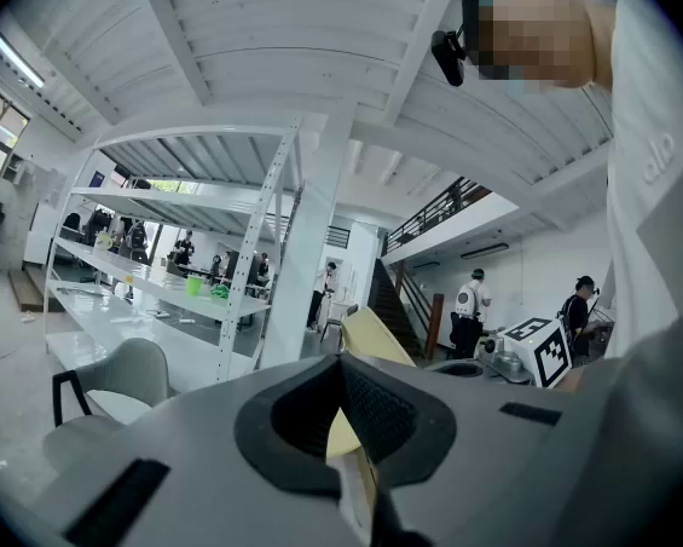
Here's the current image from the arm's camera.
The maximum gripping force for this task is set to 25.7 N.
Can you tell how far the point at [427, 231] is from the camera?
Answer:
From the lens, the point at [427, 231] is about 4.21 meters away.
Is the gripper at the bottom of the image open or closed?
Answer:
The gripper appears to be partly open, with a gap visible between its two jaws.
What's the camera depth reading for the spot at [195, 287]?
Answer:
The spot at [195, 287] has a depth from the camera of 0.66 meters.
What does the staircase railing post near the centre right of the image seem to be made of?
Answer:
Reddish-brown wood, by appearance
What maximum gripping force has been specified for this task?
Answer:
The maximum gripping force specified is 25.7 N.
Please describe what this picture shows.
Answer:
A wide-angle view from above a gripper shows a bright, white-walled workspace with metal shelving, a grey chair, a staircase and several people working in the background.
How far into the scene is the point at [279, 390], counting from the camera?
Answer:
Relative to the camera, the point at [279, 390] sits at a depth of 0.07 meters.
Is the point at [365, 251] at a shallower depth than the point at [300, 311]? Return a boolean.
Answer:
false
